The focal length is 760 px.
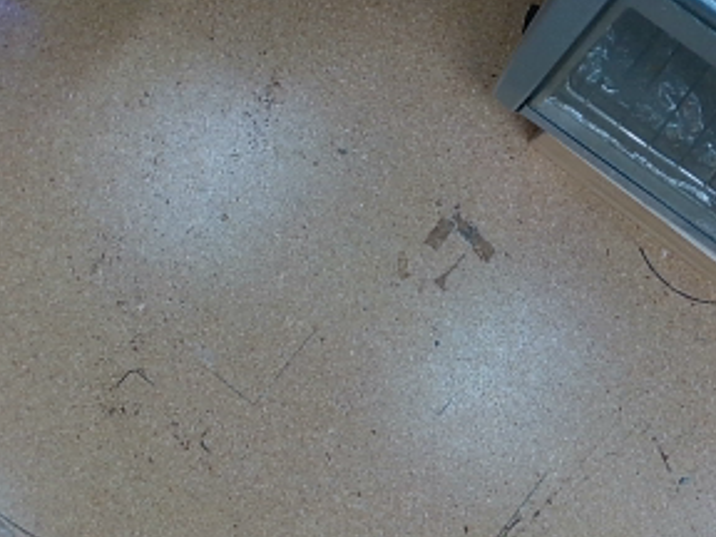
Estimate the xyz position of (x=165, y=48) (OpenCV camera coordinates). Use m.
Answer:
(-0.133, -0.152, 0.531)

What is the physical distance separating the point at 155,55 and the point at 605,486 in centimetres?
43.5

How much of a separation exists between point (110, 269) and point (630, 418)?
380 mm

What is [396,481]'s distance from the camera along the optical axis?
0.544 m

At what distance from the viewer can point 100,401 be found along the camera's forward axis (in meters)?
0.552

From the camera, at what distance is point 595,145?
0.441 metres

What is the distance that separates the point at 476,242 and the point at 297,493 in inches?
8.71

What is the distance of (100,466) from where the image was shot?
555mm

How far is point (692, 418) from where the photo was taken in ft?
1.737

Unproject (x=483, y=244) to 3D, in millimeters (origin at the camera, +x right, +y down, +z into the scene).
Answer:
(88, -16, 529)

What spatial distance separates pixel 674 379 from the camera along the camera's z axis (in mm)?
528

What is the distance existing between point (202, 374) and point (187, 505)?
9.7cm

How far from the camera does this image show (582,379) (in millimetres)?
532

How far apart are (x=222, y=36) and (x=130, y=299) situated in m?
0.196

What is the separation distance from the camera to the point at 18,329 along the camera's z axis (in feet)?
1.808

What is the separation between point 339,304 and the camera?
0.538 m

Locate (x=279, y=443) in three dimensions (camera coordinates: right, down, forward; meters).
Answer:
(-0.056, 0.126, 0.547)

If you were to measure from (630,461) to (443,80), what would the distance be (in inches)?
11.60
